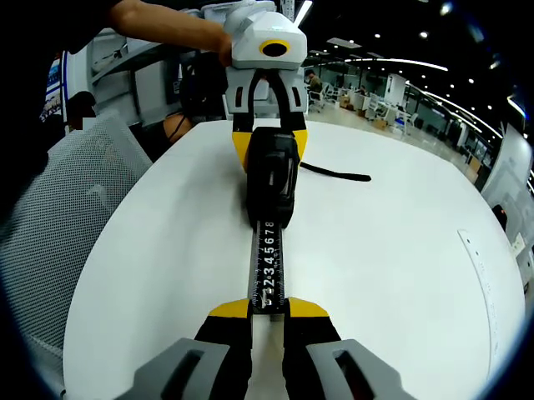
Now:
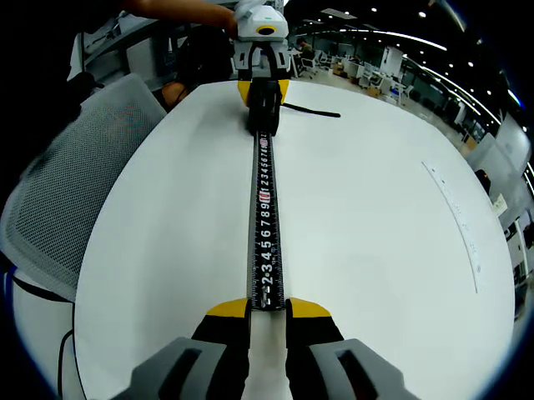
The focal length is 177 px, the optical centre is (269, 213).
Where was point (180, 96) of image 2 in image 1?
[180, 130]
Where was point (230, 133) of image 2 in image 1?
[220, 220]
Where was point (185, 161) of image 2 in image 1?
[155, 269]
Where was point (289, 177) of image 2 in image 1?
hidden
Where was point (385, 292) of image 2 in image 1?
out of view
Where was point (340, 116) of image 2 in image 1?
[368, 178]
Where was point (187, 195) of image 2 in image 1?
[159, 336]
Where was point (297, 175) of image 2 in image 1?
hidden
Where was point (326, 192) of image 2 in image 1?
hidden
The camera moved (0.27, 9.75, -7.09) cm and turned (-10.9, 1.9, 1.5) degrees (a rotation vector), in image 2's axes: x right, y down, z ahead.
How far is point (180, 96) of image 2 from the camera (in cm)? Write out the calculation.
Match in image 1: (180, 130)
Lens distortion: too large to triangulate
Estimated depth ≈ 76.3 cm
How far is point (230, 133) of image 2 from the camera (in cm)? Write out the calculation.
Match in image 1: (220, 220)
Lens distortion: too large to triangulate
Estimated depth ≈ 24.7 cm
